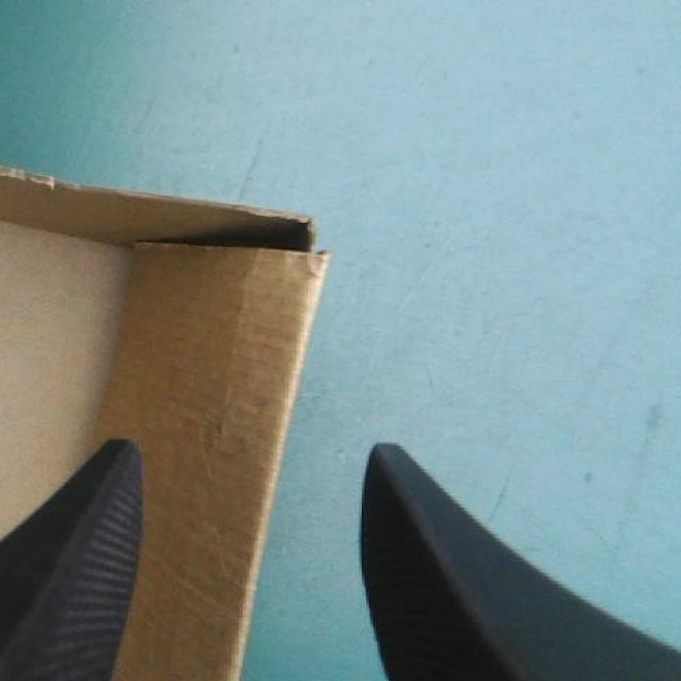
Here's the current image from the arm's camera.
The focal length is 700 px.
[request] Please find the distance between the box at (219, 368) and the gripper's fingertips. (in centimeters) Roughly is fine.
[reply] 8 cm.
